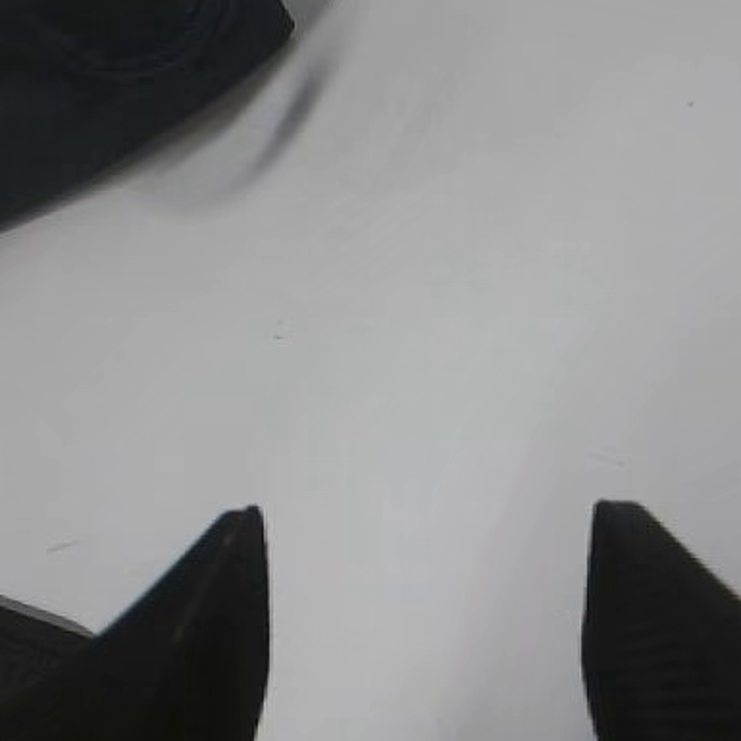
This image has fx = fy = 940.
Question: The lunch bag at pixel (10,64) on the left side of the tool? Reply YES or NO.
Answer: YES.

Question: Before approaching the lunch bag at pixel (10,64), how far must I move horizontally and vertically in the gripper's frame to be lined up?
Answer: It's 16.3 cm left and 2.8 cm up.

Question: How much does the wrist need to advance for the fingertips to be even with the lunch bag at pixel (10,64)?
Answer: Estimated 31.0 cm.

